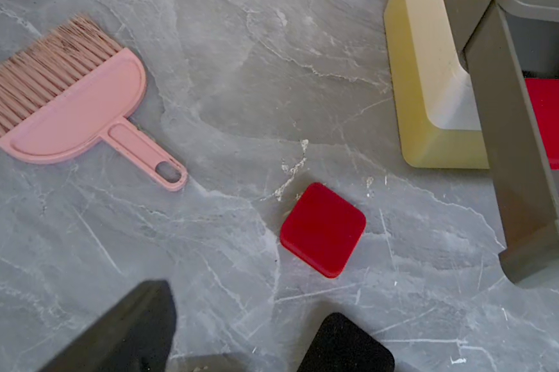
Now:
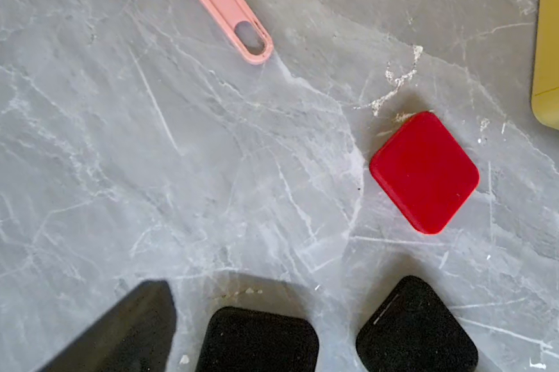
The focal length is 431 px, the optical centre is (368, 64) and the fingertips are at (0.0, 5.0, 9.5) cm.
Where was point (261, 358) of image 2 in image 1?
out of view
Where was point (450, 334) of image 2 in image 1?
[366, 347]
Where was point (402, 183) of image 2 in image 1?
[306, 244]
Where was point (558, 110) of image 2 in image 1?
[418, 151]
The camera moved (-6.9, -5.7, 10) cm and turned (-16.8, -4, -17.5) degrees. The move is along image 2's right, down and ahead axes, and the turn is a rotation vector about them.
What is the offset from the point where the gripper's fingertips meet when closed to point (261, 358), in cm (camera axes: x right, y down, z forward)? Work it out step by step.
In image 1: out of view, so can't triangulate
Depth by eye ≈ 21.7 cm
Right of the camera ≈ -5.4 cm
Down from the camera ≈ 14.0 cm
Offset = (right, down, depth) - fingertips = (-5.4, 14.0, 21.7) - (0.0, 5.0, 9.5) = (-5.4, 9.0, 12.2) cm
Between the fingers? no
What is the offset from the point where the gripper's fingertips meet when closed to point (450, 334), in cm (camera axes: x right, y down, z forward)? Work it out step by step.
In image 1: (366, 347)
Lens distortion: small
Without the rotation = (366, 347) rotated by (16.8, 4, 17.5) degrees = (338, 185)
Shift in y = 185 - 334 = -149 px
Pixels from centre = 185 - 64 = 121 px
Depth = (focal length * move down - pixels from centre * move ahead) / shift = (431 * (-5.7) - 121 * 10) / (-149) = (-2456.7 - 1210) / (-149) = -3666.7 / (-149) = 24.6 cm
Right of the camera ≈ 4.7 cm
Down from the camera ≈ 14.5 cm
Offset = (right, down, depth) - fingertips = (4.7, 14.5, 24.6) - (0.0, 5.0, 9.5) = (4.7, 9.5, 15.1) cm
Between the fingers? no
